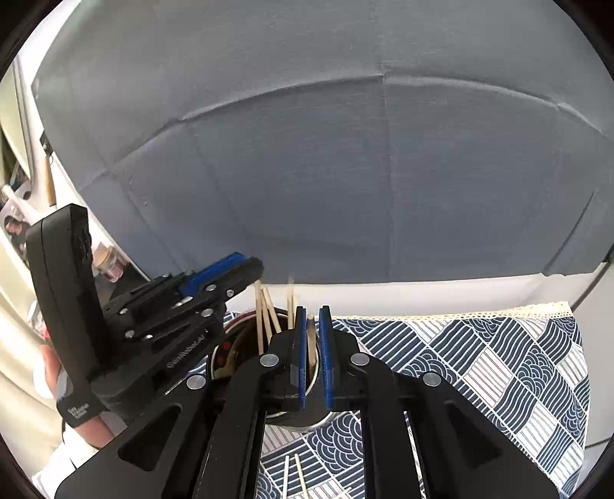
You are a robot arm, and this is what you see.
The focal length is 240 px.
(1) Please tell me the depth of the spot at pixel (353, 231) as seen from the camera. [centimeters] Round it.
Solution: 30 centimeters from the camera.
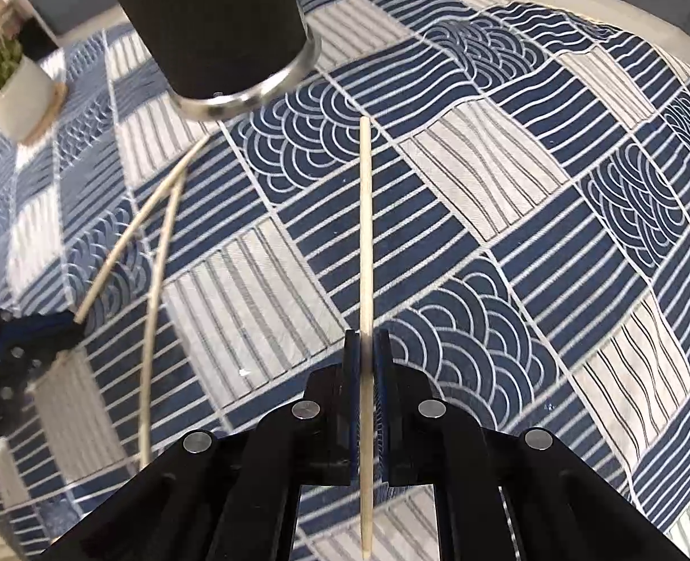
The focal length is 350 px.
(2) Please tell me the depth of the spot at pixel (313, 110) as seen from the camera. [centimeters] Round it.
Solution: 19 centimeters from the camera.
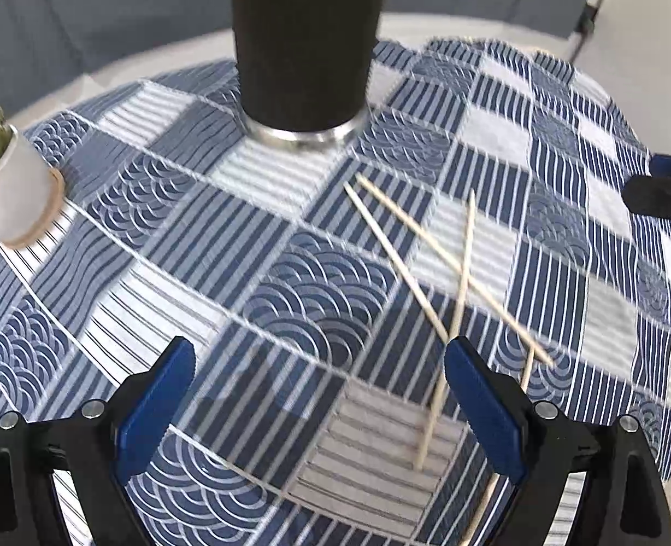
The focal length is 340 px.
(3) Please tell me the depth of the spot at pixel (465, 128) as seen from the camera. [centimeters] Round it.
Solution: 28 centimeters from the camera.
